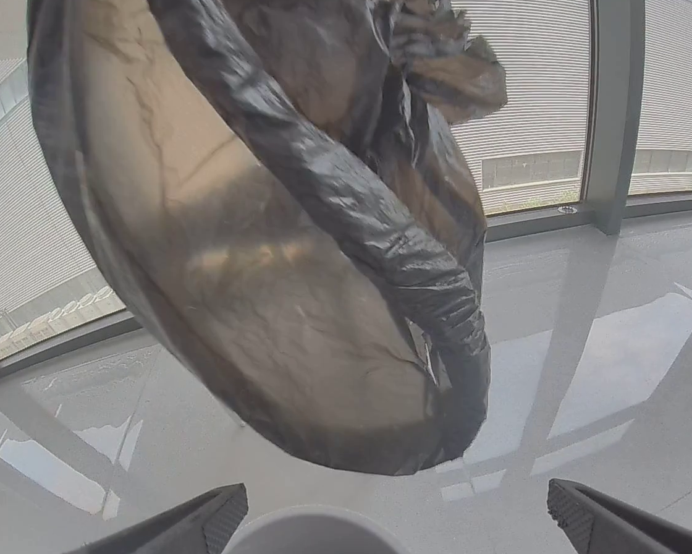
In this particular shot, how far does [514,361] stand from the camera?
0.60m

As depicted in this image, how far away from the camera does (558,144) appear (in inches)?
36.59

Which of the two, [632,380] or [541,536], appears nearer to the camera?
[541,536]

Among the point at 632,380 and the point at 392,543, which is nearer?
the point at 392,543

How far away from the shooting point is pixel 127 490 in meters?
0.55

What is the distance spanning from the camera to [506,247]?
97.2cm

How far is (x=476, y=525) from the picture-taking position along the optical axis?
36.4 centimetres

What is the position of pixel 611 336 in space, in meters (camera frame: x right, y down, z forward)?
(0.611, 0.119, 0.574)

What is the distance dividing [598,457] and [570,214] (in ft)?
2.85

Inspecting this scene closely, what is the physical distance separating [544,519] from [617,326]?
511 millimetres

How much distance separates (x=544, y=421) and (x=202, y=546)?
60.3cm

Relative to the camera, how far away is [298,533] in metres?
0.26

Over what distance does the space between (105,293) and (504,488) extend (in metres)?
1.41

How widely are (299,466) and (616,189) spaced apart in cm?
121.3

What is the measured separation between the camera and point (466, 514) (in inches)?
15.05

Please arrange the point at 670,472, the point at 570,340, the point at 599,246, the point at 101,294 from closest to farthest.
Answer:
the point at 670,472 → the point at 570,340 → the point at 599,246 → the point at 101,294

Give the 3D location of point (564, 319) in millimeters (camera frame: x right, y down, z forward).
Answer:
(527, 91, 659)

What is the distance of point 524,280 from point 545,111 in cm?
58.0

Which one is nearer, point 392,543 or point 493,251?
point 392,543

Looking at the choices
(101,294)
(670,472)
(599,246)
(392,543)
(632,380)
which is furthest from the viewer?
(101,294)

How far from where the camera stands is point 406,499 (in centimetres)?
43.2

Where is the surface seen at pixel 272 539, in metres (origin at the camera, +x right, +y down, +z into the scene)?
(-0.083, 0.255, 0.253)

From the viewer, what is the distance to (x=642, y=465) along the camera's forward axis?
0.33 meters
